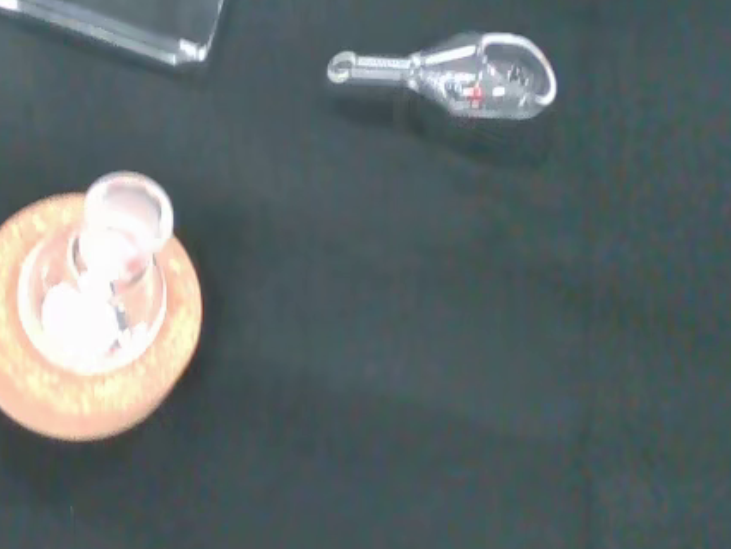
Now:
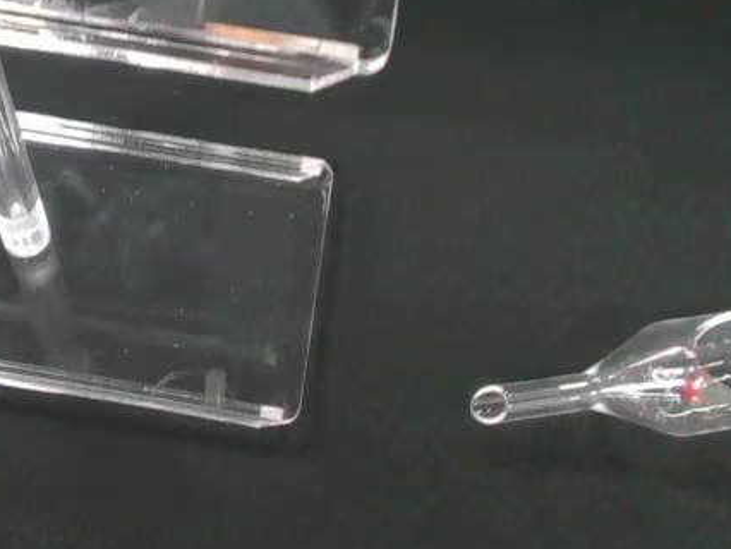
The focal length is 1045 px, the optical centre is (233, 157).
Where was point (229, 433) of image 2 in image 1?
[152, 64]
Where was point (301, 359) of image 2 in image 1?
[210, 25]
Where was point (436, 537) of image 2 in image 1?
[292, 151]
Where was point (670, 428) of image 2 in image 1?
[457, 109]
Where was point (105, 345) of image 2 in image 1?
out of view
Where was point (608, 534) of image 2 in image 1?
[407, 169]
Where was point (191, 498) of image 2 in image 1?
[120, 97]
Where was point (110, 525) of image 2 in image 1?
[58, 102]
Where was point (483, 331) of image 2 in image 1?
[341, 34]
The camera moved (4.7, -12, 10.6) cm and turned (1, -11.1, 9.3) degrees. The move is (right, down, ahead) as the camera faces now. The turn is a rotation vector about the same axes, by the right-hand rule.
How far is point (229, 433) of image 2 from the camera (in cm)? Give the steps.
Match in image 1: (152, 64)
Lens distortion: small
With the camera's turn undone = (152, 64) rotated by (-1, 11.1, -9.3) degrees = (342, 80)
Shift in y = 80 - 433 = -353 px
Pixels from centre = 80 - 157 = -77 px
Depth = (focal length * move down - pixels from centre * move ahead) / shift = (1045 * (-12) - (-77) * 10.6) / (-353) = (-12540 - (-816.2)) / (-353) = -11723.8 / (-353) = 33.2 cm
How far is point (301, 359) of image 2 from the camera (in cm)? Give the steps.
Match in image 1: (210, 25)
Lens distortion: small
With the camera's turn undone = (210, 25) rotated by (-1, 11.1, -9.3) degrees = (393, 31)
Shift in y = 31 - 359 = -328 px
Pixels from centre = 31 - 157 = -126 px
Depth = (focal length * move down - pixels from centre * move ahead) / shift = (1045 * (-12) - (-126) * 10.6) / (-328) = (-12540 - (-1335.6)) / (-328) = -11204.4 / (-328) = 34.2 cm
